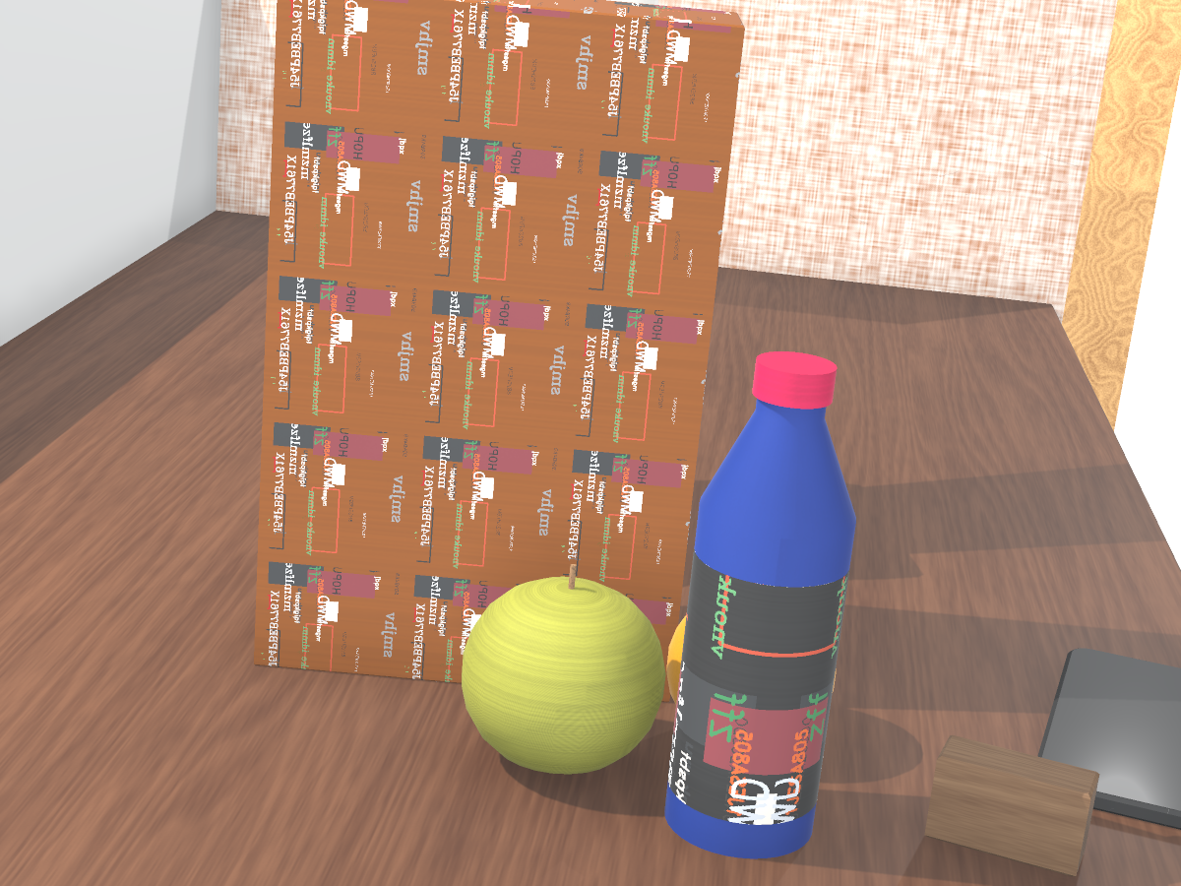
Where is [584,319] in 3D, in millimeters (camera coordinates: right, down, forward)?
(-3, -52, 802)

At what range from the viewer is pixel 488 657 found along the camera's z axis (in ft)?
2.488

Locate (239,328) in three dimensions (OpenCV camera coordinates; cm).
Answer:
(-25.4, -8.3, 137.6)

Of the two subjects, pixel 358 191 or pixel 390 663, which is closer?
pixel 358 191

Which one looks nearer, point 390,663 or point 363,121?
point 363,121

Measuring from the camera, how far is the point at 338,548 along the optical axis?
837 mm

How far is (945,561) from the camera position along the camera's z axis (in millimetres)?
1056

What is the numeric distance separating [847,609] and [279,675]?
0.302 metres

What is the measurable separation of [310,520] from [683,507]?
0.537 feet

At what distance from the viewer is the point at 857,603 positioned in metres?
0.987

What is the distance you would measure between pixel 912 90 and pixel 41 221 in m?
0.744

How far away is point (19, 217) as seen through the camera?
128.8 centimetres

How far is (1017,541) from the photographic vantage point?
1.096 meters

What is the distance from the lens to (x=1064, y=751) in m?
0.828

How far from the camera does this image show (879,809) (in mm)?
781

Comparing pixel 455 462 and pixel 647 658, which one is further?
pixel 455 462

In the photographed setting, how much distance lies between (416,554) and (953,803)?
254 mm
